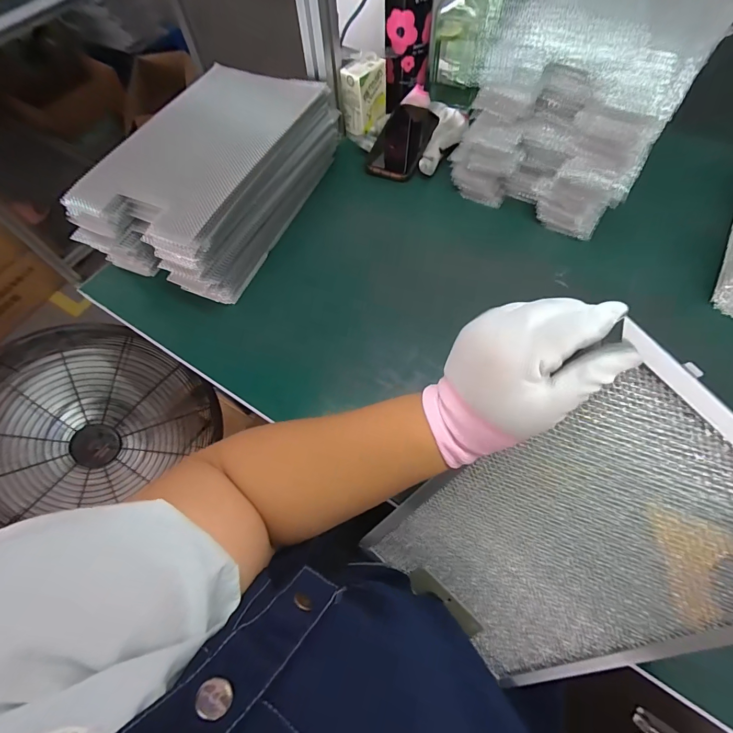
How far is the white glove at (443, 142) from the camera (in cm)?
62.5
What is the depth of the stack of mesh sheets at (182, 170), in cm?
56.8
